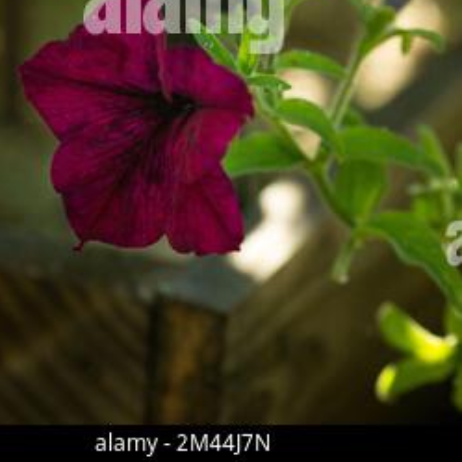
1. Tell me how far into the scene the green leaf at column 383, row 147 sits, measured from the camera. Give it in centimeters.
75.4
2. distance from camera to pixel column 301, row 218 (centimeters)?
88.3
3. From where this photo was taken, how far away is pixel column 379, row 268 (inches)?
36.7
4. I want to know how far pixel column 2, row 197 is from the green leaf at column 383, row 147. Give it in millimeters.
290
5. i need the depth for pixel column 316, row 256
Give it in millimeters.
880
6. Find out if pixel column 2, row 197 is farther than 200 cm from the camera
No
